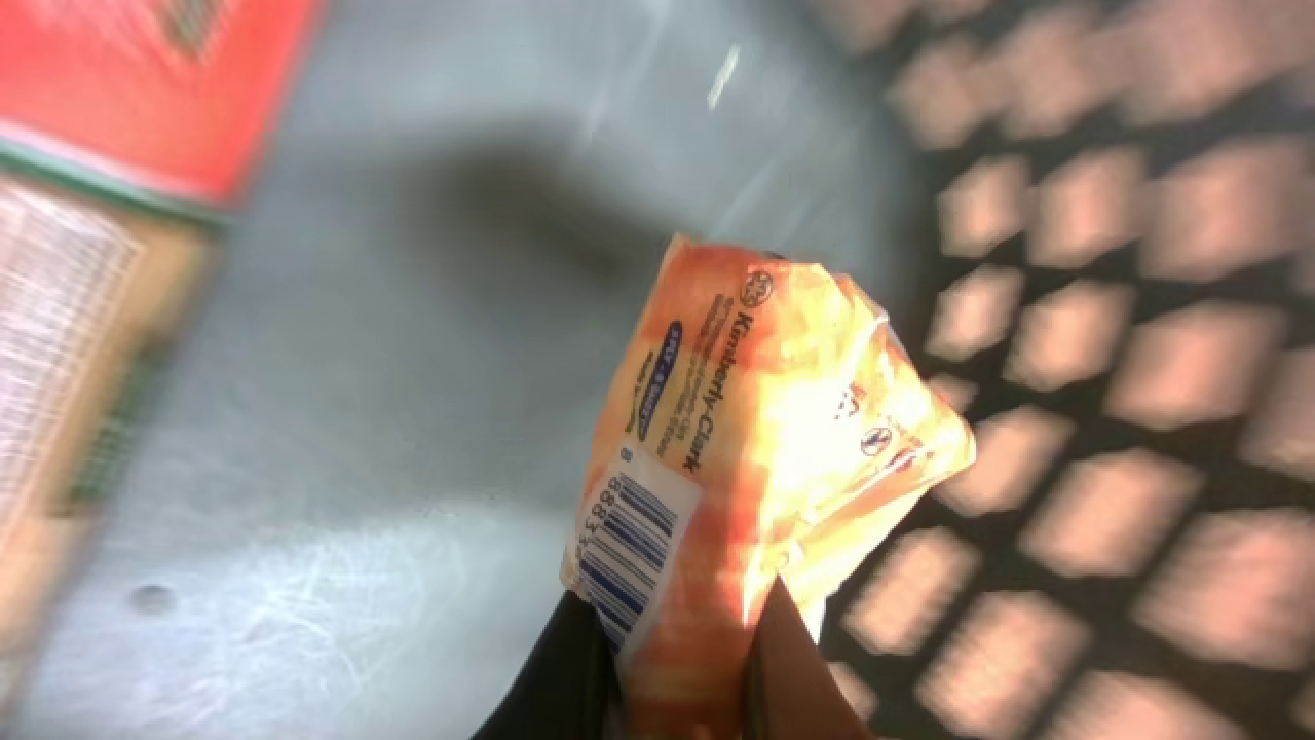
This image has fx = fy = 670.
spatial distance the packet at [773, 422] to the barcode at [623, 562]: 22 mm
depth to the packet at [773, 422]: 68 mm
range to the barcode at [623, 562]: 72 mm
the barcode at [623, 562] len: 15 mm
